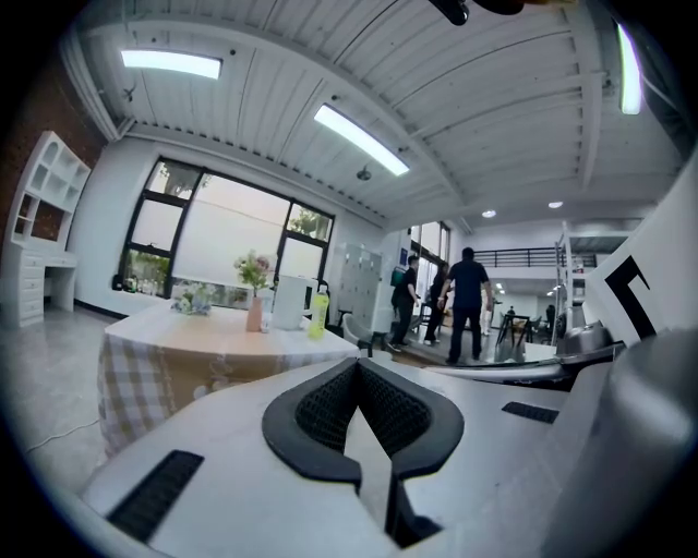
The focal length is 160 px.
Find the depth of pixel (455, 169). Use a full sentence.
The z-distance from the camera to pixel (455, 169) is 1868 mm.

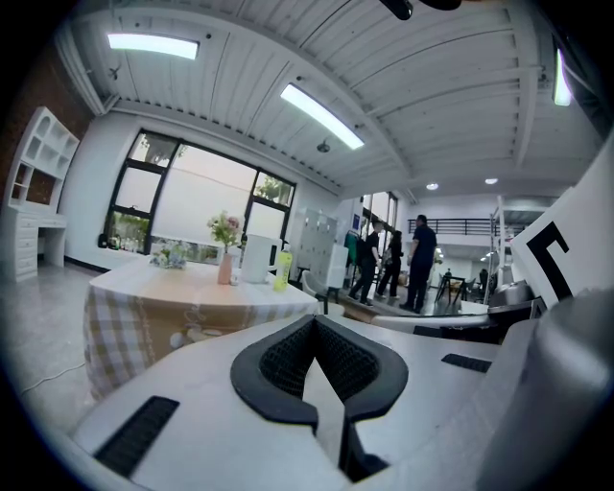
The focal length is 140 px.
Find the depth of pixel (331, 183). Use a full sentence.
The z-distance from the camera to pixel (331, 183) is 3569 mm.

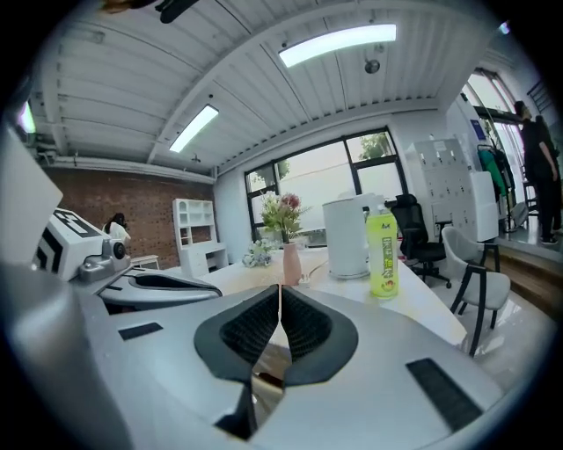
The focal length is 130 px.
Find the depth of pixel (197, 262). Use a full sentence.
The z-distance from the camera to pixel (197, 262) is 2498 mm.

